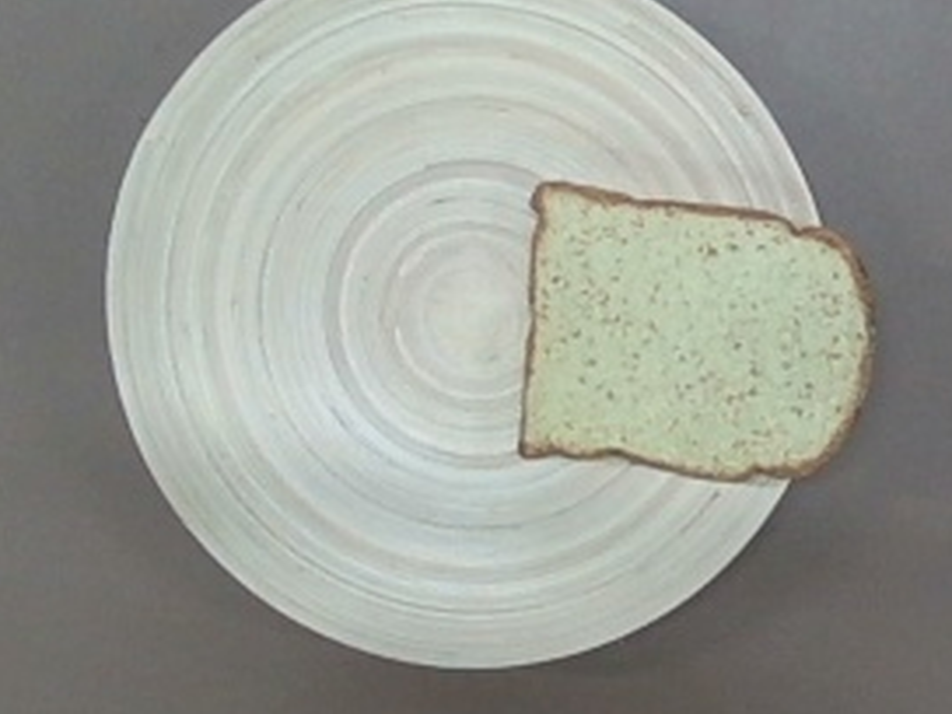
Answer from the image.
Q: Where along the depth axis is the plate, counting from the camera (m)?
A: I'd say 0.574 m.
Q: Where along the depth axis is the bread at x=694, y=330, counting from the camera (m)?
A: I'd say 0.547 m.
Q: Does the bread at x=694, y=330 measure less than 0.3 m from side to side? True or false?
A: True.
